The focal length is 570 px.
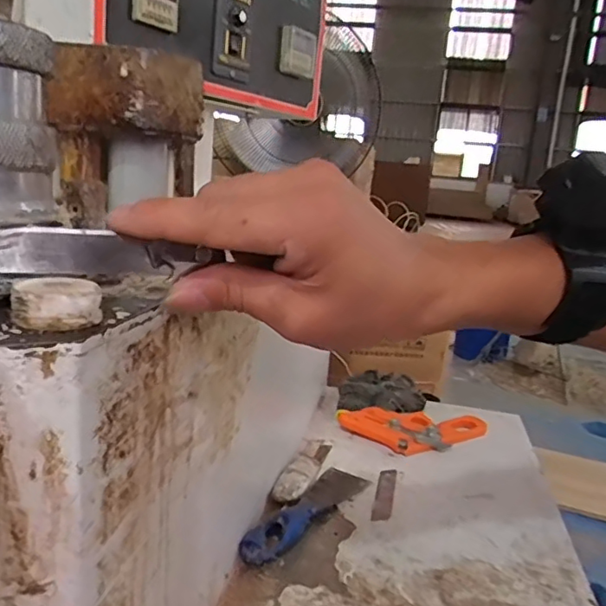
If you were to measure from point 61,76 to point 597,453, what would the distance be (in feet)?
5.885

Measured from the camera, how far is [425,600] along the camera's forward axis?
1.408 ft

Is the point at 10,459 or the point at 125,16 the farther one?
the point at 125,16

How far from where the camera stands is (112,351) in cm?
21.5

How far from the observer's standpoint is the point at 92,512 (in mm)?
215

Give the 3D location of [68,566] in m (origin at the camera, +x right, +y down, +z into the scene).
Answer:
(-0.085, 0.096, 0.209)

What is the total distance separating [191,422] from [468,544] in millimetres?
314

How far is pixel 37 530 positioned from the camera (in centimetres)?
20.0

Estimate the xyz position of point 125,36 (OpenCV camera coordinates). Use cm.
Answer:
(-15.6, -23.3, 50.1)

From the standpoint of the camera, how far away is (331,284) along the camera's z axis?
0.230 metres

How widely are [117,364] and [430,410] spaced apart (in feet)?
2.127

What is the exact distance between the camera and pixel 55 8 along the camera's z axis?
1.656 feet

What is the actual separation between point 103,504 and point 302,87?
0.599 metres

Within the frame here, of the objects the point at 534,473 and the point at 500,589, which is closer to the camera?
the point at 500,589

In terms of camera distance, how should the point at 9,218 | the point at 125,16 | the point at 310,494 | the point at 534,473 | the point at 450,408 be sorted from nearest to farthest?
the point at 9,218, the point at 125,16, the point at 310,494, the point at 534,473, the point at 450,408

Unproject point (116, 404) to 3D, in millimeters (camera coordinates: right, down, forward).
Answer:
(-72, 39, 222)

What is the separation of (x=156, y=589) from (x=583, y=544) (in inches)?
44.72

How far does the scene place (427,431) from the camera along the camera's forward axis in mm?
681

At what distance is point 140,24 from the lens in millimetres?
509

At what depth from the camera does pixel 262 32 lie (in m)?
0.634

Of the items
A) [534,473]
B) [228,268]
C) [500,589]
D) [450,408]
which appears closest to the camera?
[228,268]

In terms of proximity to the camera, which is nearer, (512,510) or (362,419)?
(512,510)
